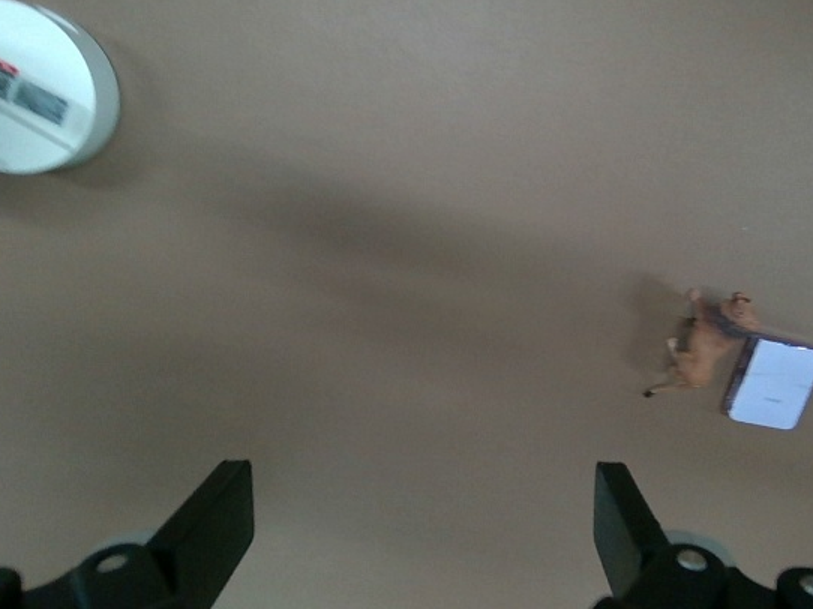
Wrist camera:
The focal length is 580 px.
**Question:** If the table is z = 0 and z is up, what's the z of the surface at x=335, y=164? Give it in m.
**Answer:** 0.000 m

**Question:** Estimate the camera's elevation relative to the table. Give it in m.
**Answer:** 0.479 m

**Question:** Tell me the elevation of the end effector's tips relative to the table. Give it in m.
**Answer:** 0.336 m

